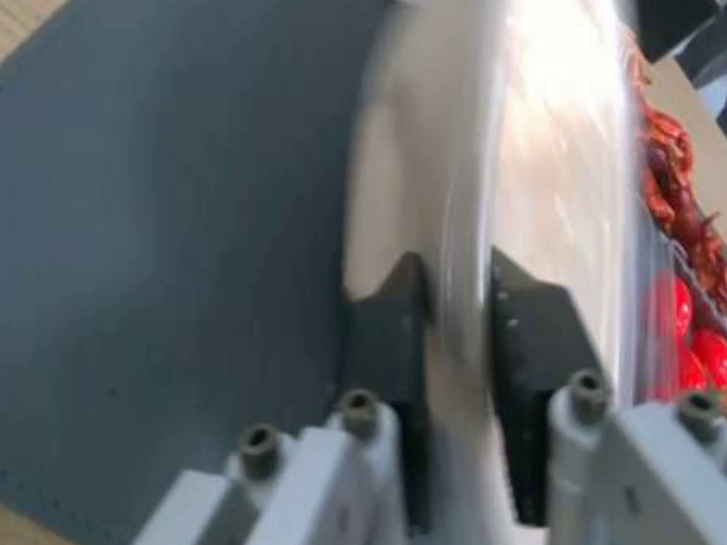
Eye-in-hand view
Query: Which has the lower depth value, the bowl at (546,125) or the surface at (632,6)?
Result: bowl at (546,125)
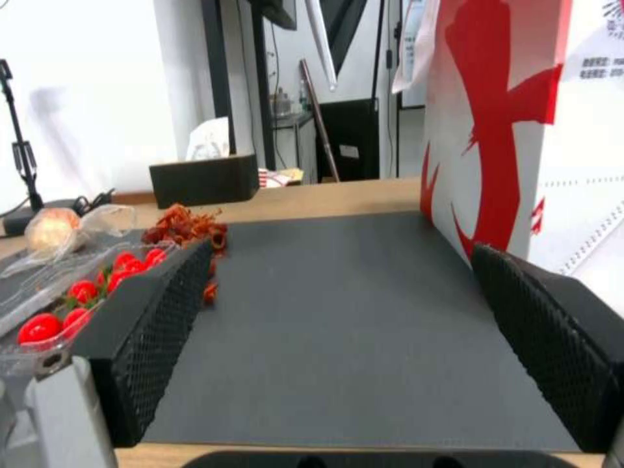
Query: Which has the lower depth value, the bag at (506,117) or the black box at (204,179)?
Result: bag
